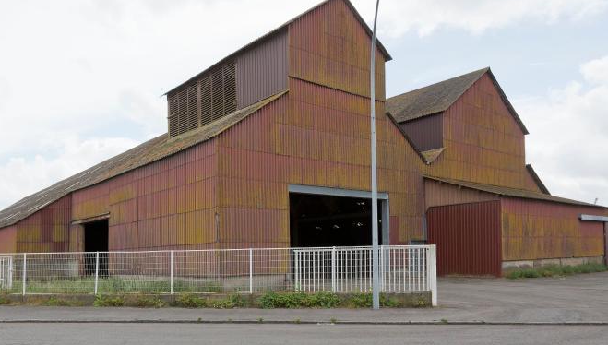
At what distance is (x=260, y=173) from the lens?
23442mm

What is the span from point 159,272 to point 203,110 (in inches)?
577

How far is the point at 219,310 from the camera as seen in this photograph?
1611 centimetres

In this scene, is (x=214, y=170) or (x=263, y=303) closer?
(x=263, y=303)

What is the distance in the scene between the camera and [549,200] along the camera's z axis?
33.7m

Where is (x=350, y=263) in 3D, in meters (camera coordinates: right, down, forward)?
(1.29, 2.55, 16.67)

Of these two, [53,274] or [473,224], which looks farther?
[473,224]

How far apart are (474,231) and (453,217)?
1.27 metres

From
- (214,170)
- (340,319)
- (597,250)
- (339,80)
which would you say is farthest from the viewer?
(597,250)

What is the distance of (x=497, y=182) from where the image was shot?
129 feet

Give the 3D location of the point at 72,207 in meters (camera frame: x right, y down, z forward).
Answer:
(-14.34, 2.14, 36.27)

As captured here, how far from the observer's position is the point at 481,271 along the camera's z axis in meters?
30.0

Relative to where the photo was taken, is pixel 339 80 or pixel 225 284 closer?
pixel 225 284

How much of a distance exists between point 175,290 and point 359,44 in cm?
1533

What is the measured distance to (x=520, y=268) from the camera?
30269 mm

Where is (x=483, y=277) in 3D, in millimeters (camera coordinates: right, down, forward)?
(8936, 5206, 29719)

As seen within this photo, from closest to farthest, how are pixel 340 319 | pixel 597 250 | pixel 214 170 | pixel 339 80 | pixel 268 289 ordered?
pixel 340 319
pixel 268 289
pixel 214 170
pixel 339 80
pixel 597 250

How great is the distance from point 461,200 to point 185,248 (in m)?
14.9

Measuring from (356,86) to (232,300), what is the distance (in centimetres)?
1385

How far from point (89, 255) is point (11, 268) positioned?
2543 millimetres

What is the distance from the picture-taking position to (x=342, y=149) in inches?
1045

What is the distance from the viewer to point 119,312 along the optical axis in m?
15.9

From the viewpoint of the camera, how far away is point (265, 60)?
26.0 meters
